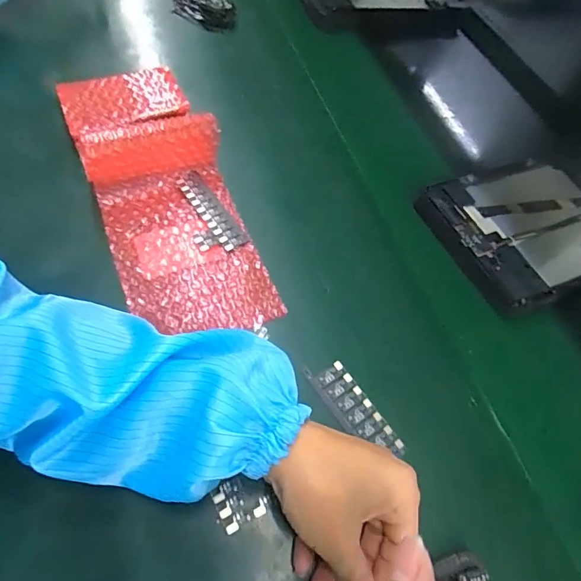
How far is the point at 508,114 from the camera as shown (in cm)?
72.6

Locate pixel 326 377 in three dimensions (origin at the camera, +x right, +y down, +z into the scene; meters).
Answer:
(0.028, 0.068, 0.330)

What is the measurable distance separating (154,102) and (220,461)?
1.264ft

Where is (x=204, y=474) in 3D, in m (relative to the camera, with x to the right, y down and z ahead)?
(-0.043, 0.091, 0.209)

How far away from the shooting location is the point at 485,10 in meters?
0.761

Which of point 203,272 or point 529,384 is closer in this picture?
point 203,272

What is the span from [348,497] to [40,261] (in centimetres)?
31.7

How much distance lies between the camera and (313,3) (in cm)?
64.0

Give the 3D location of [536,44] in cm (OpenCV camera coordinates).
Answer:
(45.7, -45.7, 78.5)

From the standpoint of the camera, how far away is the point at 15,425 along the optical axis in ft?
0.760

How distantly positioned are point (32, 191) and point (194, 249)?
166 mm

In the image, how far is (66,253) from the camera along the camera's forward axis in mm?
374

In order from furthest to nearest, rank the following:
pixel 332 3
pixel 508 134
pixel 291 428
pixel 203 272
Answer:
pixel 508 134
pixel 332 3
pixel 203 272
pixel 291 428

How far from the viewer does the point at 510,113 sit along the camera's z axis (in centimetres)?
72.4

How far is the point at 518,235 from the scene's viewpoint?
0.405m

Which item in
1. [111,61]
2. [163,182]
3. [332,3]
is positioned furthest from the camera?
[332,3]

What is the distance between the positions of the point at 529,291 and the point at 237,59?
73.3 centimetres

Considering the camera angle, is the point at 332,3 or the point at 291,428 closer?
the point at 291,428

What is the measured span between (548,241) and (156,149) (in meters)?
0.377

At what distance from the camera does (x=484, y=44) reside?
0.650m

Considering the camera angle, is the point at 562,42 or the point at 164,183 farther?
the point at 562,42

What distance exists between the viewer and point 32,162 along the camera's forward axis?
1.358 ft

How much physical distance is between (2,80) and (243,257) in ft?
1.161
